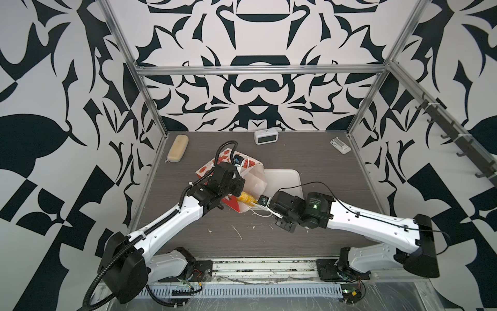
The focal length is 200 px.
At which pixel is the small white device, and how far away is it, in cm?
(337, 143), 116.2 cm
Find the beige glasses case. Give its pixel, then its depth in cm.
(177, 150), 110.3 cm
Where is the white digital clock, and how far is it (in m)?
(264, 136), 1.117 m
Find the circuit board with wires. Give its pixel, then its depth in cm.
(352, 293), 71.0 cm
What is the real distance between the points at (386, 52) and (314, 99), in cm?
37.3
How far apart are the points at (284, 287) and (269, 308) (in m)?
0.082
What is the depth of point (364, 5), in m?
0.764
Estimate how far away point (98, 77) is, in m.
0.737
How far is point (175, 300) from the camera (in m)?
0.693
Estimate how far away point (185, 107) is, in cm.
114.0
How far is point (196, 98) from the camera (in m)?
1.100
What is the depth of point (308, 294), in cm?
70.4
